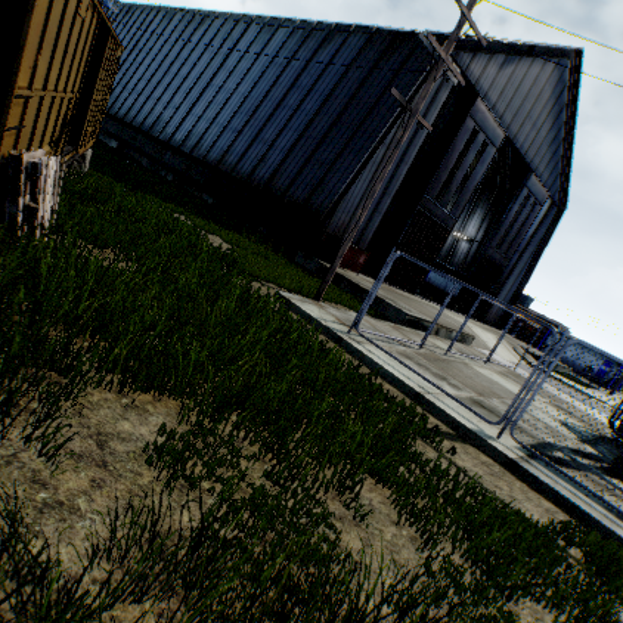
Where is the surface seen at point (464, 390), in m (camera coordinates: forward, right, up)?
(11.47, 3.54, -1.83)

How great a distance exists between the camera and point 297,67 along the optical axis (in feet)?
82.5

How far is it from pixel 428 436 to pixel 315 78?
2162cm

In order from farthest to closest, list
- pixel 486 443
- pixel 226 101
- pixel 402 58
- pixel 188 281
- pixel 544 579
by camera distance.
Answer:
1. pixel 226 101
2. pixel 402 58
3. pixel 486 443
4. pixel 188 281
5. pixel 544 579

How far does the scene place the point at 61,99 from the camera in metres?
7.81

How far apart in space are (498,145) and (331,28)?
11.4 meters

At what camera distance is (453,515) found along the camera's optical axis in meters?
5.07

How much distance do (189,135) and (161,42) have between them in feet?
40.5

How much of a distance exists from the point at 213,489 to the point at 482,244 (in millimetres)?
42694

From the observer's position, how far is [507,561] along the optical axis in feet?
14.7

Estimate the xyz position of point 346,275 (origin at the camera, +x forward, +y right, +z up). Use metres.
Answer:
(19.44, 1.34, 1.51)

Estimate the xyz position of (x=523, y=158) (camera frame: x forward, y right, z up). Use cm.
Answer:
(3067, 1317, 966)

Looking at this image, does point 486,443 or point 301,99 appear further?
point 301,99

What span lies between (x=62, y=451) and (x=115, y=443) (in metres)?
0.43

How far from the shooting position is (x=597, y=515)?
7.37 metres

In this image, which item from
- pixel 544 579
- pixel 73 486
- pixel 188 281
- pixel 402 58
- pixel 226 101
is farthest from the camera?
pixel 226 101

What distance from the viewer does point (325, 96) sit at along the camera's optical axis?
75.4ft

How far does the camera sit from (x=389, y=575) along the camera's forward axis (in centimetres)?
379

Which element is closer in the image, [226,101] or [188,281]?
[188,281]

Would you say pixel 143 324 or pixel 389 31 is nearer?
pixel 143 324

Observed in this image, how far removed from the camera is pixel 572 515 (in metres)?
7.39

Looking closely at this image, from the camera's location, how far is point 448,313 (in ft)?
94.2

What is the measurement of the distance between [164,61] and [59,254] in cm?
3332
